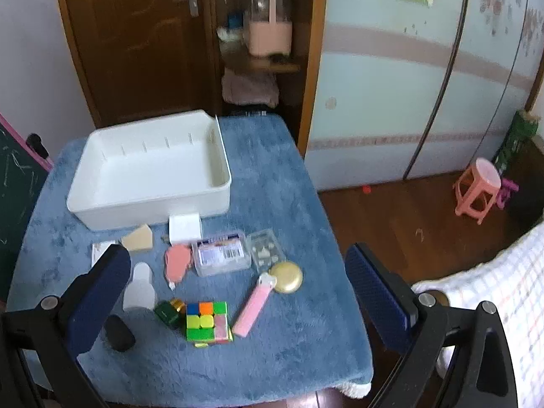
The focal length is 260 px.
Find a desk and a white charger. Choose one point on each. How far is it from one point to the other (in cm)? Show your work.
Desk: at (277, 357), depth ≈ 29.1 cm
White charger: at (186, 227), depth ≈ 42.4 cm
Offset in the image plane ≈ 21.8 cm
Depth offset = 42.4 - 29.1 = 13.3 cm
Straight-line distance = √(offset in the image plane² + depth offset²) = √(21.8² + 13.3²) = 25.5 cm
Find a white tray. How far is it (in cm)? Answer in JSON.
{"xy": [151, 210], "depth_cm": 42.2}
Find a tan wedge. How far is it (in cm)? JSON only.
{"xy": [139, 238], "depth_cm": 41.6}
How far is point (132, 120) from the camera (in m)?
1.608
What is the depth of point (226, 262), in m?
0.374
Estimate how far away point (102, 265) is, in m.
0.087
